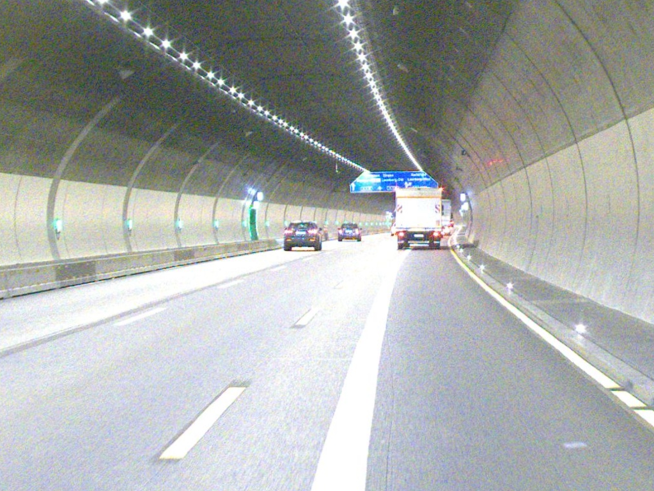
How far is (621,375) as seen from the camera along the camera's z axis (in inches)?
842

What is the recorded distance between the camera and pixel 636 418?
55.4 feet

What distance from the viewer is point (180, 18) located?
2695 inches

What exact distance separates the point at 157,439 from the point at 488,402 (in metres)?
4.19

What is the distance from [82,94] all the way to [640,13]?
1747 inches

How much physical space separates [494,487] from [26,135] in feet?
188

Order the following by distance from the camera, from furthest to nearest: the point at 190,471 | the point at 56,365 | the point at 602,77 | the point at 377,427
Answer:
the point at 602,77 → the point at 56,365 → the point at 377,427 → the point at 190,471

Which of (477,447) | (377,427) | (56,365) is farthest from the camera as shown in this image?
(56,365)

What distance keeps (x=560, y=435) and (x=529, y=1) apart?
958 inches

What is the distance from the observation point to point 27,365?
23.0 meters

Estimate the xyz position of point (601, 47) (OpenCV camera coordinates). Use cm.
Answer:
(438, -314, 3487)

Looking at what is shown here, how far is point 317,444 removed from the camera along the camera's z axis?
15.0 meters

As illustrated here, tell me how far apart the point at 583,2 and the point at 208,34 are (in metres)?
42.8

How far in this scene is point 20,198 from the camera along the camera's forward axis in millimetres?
71261

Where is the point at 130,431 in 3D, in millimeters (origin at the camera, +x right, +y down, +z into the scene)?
(-1420, 1336, 15926)

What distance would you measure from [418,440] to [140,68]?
59.6 meters

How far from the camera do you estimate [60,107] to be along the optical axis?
7031 cm

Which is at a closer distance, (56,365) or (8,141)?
(56,365)

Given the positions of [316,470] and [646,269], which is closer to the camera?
[316,470]

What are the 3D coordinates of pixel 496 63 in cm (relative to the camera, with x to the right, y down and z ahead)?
(428, -458, 5531)

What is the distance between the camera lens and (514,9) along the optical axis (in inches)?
1650

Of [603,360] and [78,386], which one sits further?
[603,360]

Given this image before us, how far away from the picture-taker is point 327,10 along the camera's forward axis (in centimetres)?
6942
